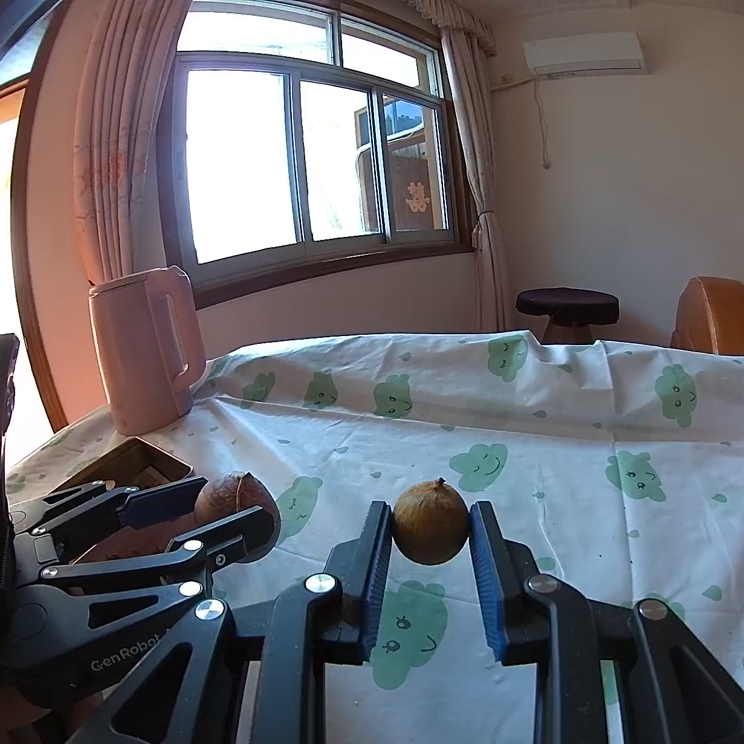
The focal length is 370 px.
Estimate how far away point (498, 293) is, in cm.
225.1
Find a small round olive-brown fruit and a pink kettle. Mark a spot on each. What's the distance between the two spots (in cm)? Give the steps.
Small round olive-brown fruit: at (430, 527), depth: about 11.0 cm
Pink kettle: at (148, 342), depth: about 38.4 cm
Gap across the image: about 39.2 cm
Depth gap = 38.4 - 11.0 = 27.4 cm
Straight-line distance = sqrt(gap across the image^2 + depth gap^2) = sqrt(39.2^2 + 27.4^2) = 47.8 cm
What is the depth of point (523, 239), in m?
2.260
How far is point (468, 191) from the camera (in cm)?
202.8
